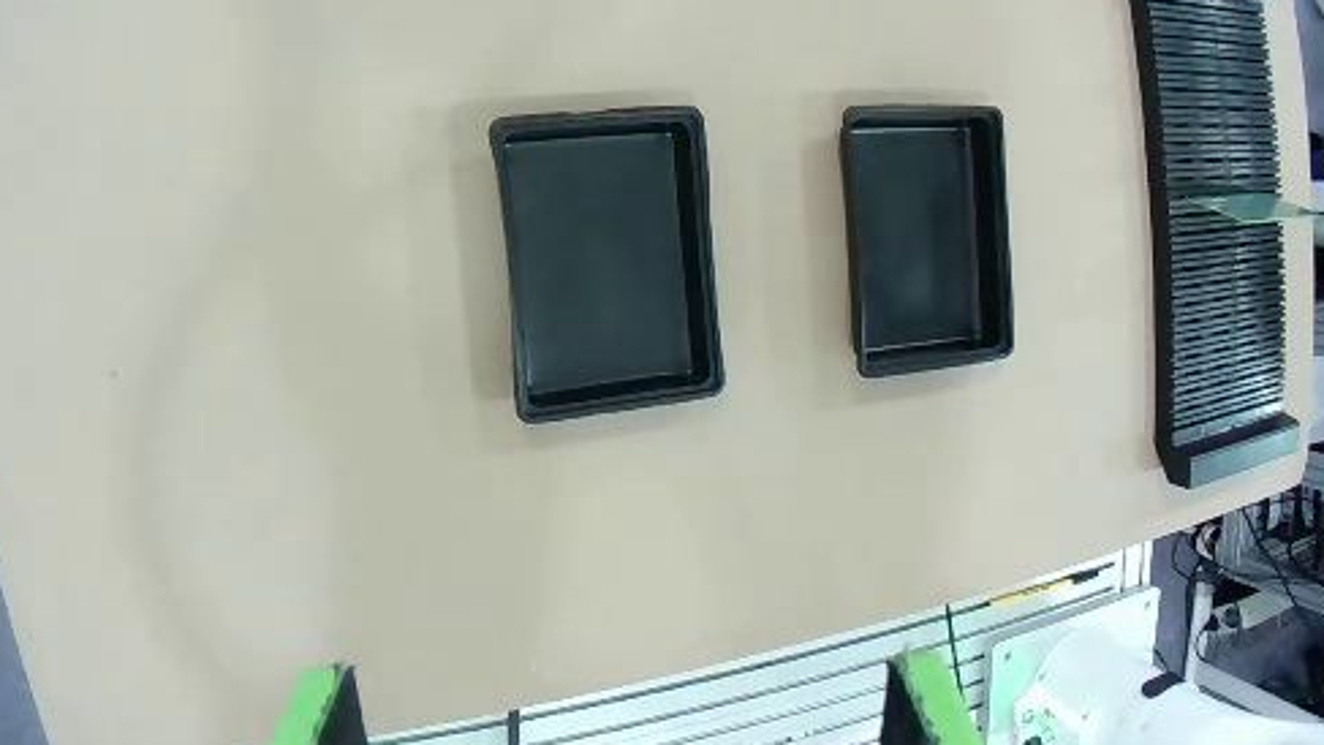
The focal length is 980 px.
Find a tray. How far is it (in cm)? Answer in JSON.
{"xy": [602, 188], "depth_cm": 63.0}
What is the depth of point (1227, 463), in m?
0.782
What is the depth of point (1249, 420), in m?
0.814
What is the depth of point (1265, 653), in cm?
219.3
